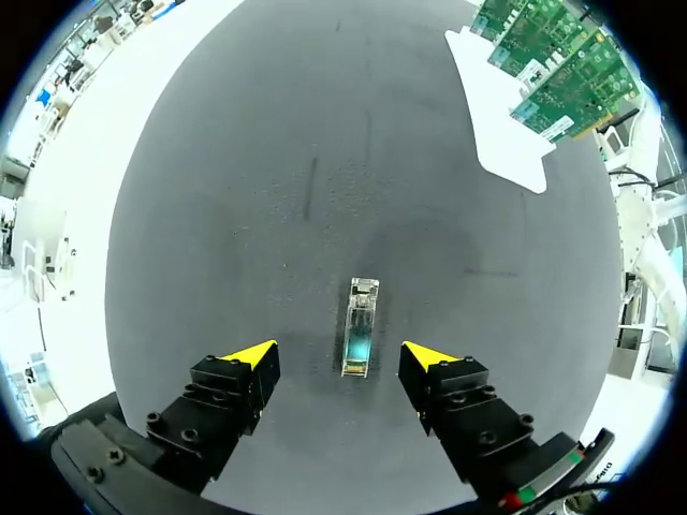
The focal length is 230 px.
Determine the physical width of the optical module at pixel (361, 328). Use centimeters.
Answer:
1.5 cm.
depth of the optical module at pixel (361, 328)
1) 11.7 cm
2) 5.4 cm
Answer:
1)
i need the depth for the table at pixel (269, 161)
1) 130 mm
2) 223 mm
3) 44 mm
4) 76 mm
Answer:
1)
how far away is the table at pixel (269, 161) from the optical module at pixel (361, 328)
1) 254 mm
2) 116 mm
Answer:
2)
